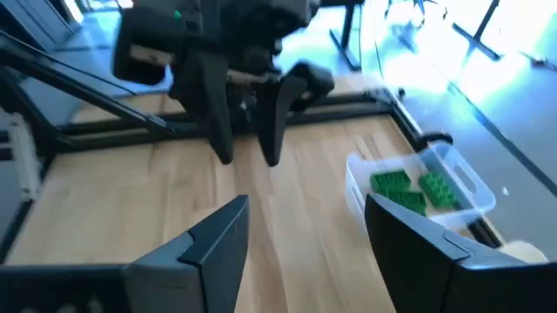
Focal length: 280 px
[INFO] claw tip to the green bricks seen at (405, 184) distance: 44 cm.
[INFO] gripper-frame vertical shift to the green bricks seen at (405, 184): Down by 16 cm.
